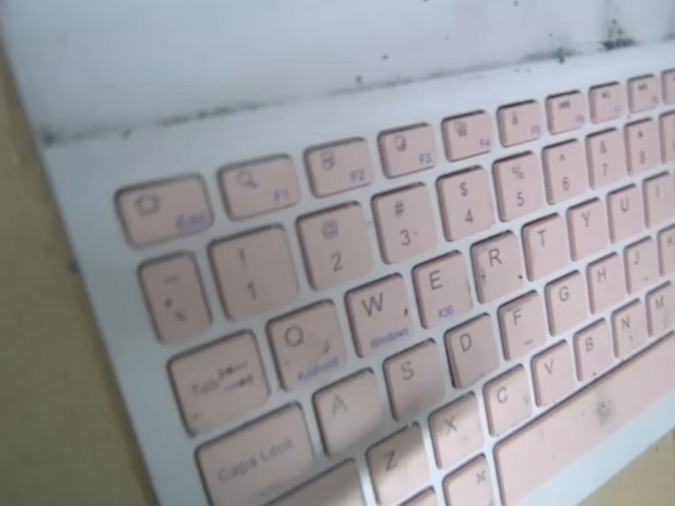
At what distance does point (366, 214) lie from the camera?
0.105 meters

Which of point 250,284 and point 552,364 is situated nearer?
point 250,284

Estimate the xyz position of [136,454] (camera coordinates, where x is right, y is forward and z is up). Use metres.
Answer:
(-0.034, 0.096, -0.033)

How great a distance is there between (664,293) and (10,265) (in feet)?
0.535

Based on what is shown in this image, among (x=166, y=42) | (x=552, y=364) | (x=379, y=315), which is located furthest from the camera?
(x=552, y=364)

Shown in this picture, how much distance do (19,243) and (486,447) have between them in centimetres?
10.6

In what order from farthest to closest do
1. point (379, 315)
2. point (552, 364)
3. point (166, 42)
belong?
point (552, 364), point (379, 315), point (166, 42)

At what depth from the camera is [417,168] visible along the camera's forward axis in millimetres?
107

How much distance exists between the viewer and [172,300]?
95mm

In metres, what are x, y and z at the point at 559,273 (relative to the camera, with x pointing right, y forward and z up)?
(0.059, 0.126, -0.005)

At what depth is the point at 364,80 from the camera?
0.329 feet

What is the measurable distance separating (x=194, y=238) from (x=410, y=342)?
0.163ft

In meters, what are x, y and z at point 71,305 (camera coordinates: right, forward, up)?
(-0.041, 0.089, -0.008)

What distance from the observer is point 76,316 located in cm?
9.0

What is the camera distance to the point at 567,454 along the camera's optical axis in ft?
0.451

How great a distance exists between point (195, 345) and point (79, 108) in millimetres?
41

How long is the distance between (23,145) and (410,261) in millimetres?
69

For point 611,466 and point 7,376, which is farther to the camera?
point 611,466

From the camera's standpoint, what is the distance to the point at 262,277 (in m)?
0.099

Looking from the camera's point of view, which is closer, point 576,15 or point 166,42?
point 166,42

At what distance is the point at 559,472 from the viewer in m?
0.137

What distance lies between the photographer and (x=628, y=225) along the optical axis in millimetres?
134

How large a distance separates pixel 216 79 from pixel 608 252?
109mm
